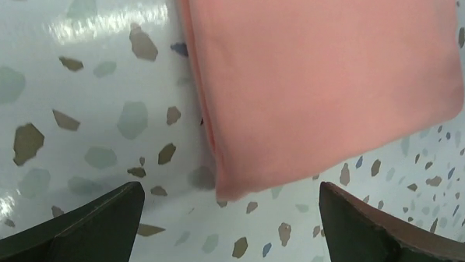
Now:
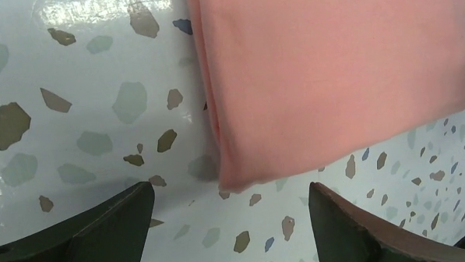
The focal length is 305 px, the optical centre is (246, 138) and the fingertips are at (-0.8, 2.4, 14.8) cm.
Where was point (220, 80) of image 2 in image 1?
[214, 99]
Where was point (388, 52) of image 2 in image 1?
[374, 67]
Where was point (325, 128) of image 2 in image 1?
[314, 139]
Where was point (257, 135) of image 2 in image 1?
[249, 145]
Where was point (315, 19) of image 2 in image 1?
[301, 38]
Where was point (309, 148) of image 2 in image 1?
[302, 157]
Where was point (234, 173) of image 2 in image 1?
[228, 182]
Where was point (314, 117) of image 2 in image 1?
[303, 129]
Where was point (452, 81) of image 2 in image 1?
[439, 91]
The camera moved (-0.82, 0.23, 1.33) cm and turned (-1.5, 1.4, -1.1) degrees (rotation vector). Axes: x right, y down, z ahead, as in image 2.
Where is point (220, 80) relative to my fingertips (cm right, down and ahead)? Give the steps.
In image 1: (214, 99)
Lens distortion: small
Corrected for the turn = (214, 99) rotated by (1.5, -1.4, 1.1) degrees = (207, 90)
Parallax in x = 207 − 220 = -13 px
Pixels from centre = 207 − 246 = -39 px
Depth = (focal length × move right − pixels from centre × move ahead) / parallax = (305 × (-0.82) − (-39) × 1.33) / (-13) = (-250.1 − (-51.87)) / (-13) = -198.23 / (-13) = 15.2 cm
Right of the camera = (x − centre x) × depth / focal length = (220 − 246) × 15.2 / 305 = -1.3 cm
Down from the camera = (y − centre y) × depth / focal length = (80 − 138) × 15.2 / 305 = -2.9 cm
Offset = (right, down, depth) − fingertips = (-1.3, -2.9, 15.2) − (-0.8, 2.4, 14.8) = (-0.5, -5.3, 0.4) cm
Between the fingers? no
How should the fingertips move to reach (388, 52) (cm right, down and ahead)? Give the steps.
In image 1: (374, 67)
Lens distortion: small
Corrected for the turn = (374, 67) rotated by (1.5, -1.4, 1.1) degrees = (368, 62)
Parallax in x = 368 − 388 = -20 px
Pixels from centre = 368 − 246 = 122 px
Depth = (focal length × move right − pixels from centre × move ahead) / parallax = (305 × (-0.82) − 122 × 1.33) / (-20) = (-250.1 − 162.26) / (-20) = -412.36 / (-20) = 20.6 cm
Right of the camera = (x − centre x) × depth / focal length = (388 − 246) × 20.6 / 305 = 9.6 cm
Down from the camera = (y − centre y) × depth / focal length = (52 − 138) × 20.6 / 305 = -5.8 cm
Offset = (right, down, depth) − fingertips = (9.6, -5.8, 20.6) − (-0.8, 2.4, 14.8) = (10.4, -8.2, 5.8) cm
Between the fingers? no
